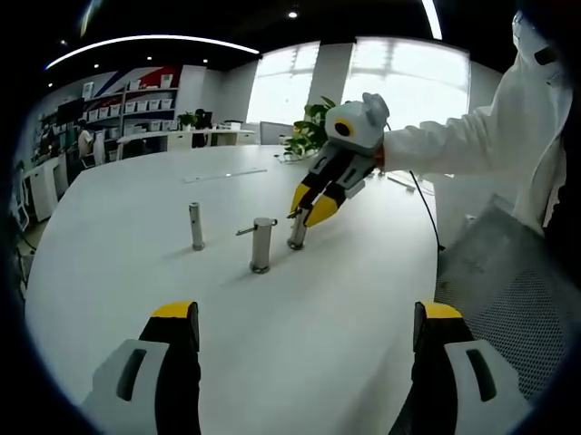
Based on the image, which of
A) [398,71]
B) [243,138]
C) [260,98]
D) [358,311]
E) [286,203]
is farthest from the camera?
[260,98]

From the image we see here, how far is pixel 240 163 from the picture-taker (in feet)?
2.273

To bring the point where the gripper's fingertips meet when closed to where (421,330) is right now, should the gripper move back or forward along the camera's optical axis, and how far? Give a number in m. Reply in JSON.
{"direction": "back", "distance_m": 0.042}

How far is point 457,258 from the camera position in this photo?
27.2 centimetres

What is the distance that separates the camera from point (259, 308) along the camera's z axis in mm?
175

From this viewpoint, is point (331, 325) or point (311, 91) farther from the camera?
point (311, 91)

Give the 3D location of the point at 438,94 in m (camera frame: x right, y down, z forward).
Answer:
(1.712, -1.607, 1.570)

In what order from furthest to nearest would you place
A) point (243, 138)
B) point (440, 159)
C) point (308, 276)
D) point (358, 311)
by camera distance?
point (243, 138) → point (440, 159) → point (308, 276) → point (358, 311)

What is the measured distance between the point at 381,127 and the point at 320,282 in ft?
0.715

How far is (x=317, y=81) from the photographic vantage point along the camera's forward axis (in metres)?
2.513

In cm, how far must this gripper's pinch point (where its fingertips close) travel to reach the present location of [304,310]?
7.6

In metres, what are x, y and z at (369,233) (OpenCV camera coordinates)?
(0.133, 0.023, 0.368)

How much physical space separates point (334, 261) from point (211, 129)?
3624mm

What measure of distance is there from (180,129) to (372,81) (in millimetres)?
3161

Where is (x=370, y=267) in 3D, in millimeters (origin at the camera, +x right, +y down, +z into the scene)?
(100, 68, 267)

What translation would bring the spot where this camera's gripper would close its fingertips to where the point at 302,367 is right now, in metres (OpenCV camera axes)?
(-0.004, 0.063, 0.011)

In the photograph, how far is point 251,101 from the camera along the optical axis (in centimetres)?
365.2

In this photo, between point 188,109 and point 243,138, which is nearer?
point 243,138

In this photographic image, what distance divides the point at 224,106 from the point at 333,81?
3346 mm

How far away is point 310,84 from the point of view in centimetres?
259.4

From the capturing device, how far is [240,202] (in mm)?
383

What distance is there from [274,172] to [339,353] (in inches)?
23.17

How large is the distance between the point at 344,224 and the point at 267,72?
172.41 inches

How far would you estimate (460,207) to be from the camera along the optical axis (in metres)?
1.769

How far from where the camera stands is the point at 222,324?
0.148 m

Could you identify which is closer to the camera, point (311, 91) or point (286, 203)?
point (286, 203)

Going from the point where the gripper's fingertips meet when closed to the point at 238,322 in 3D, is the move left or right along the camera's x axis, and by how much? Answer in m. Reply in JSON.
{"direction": "left", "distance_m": 0.064}
